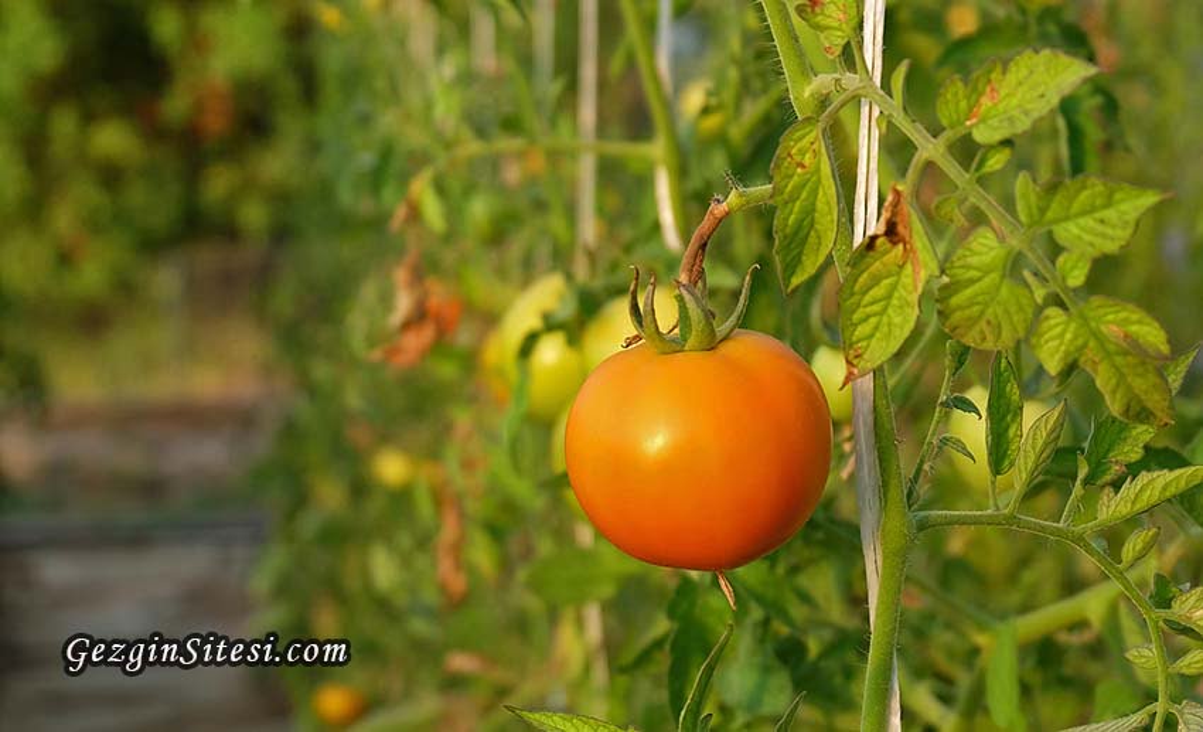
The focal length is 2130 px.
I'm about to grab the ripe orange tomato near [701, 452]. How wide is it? Around 7.0 centimetres across.
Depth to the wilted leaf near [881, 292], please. Roughly 55.9 centimetres from the viewpoint.
